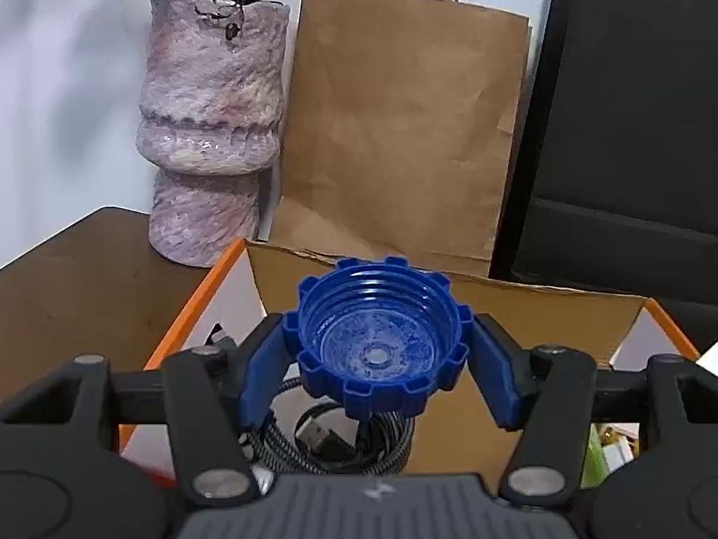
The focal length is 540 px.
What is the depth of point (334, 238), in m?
0.483
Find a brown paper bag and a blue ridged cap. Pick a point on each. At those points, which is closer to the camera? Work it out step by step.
Brown paper bag: at (405, 90), depth ≈ 44.7 cm
Blue ridged cap: at (374, 335), depth ≈ 15.2 cm
Compare the depths: 15.2 < 44.7
Closer to the camera: blue ridged cap
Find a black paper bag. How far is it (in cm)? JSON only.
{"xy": [670, 123], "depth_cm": 37.8}
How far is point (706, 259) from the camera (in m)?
0.397
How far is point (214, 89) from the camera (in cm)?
40.7
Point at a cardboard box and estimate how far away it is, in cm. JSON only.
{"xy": [253, 279], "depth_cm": 38.8}
